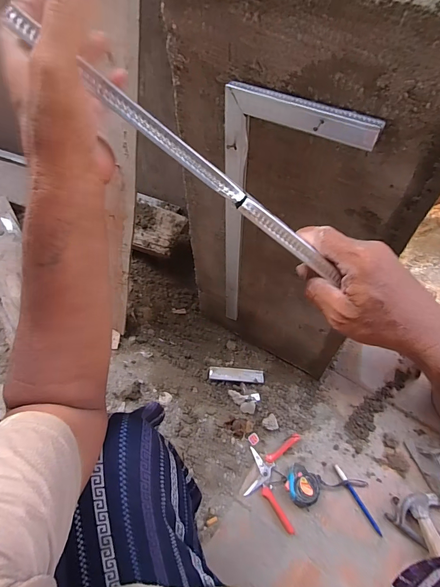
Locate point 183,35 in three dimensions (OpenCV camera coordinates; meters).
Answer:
(-0.042, -0.299, 0.395)

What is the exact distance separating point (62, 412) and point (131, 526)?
0.15 meters

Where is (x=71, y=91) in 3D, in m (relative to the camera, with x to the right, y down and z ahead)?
(-0.100, -0.136, 0.230)

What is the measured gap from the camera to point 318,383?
86.9 cm

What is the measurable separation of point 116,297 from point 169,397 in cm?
26.5

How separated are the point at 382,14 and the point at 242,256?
412 millimetres

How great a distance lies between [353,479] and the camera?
0.76 m

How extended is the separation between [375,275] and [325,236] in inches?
2.19

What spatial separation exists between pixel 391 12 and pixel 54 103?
28.7 centimetres

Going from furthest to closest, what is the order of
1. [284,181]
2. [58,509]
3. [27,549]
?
1. [284,181]
2. [58,509]
3. [27,549]

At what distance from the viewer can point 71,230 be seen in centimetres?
27.4

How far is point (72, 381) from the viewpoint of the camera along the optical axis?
12.95 inches

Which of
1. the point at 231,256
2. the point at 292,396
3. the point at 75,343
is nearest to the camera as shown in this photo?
the point at 75,343

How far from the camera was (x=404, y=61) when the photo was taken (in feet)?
1.02

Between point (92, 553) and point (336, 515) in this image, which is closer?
point (92, 553)

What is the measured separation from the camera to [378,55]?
31.8 cm

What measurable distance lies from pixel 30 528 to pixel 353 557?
710 mm

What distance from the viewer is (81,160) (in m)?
0.26

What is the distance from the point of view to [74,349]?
321mm

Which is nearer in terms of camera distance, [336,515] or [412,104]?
[412,104]

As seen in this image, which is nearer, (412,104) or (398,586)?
(412,104)

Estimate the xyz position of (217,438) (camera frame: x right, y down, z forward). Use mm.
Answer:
(-5, 332, 776)

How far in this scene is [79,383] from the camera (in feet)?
1.09
